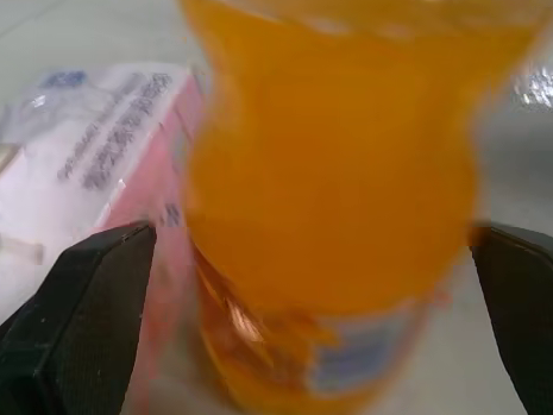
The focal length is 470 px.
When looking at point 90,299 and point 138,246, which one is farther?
point 138,246

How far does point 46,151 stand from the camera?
0.12m

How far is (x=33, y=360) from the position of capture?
5.7 cm

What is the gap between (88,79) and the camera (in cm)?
14.9

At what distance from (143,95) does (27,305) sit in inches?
3.46

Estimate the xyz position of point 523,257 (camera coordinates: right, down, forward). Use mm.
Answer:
(42, 9, 81)

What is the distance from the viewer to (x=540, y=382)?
0.247 ft

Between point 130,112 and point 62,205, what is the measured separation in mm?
38

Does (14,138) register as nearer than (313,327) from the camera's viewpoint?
No

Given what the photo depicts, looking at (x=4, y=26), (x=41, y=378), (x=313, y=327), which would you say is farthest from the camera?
(x=4, y=26)

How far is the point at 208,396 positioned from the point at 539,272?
8.8 cm

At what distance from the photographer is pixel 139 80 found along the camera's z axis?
0.15 metres

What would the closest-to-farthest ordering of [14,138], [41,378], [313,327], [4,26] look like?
[41,378]
[313,327]
[14,138]
[4,26]

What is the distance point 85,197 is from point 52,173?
0.01 metres

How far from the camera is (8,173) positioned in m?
0.11

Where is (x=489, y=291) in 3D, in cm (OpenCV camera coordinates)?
(4.2, 1.7, 9.4)

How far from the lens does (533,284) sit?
78 millimetres

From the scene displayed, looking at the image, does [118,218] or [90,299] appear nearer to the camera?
[90,299]

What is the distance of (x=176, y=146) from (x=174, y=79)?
0.02 m

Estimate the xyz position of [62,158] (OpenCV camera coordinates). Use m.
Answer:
(-0.055, -0.013, 0.119)

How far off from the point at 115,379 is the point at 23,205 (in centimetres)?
5.3

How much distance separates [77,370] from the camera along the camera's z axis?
0.209ft

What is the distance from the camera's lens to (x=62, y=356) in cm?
6.0
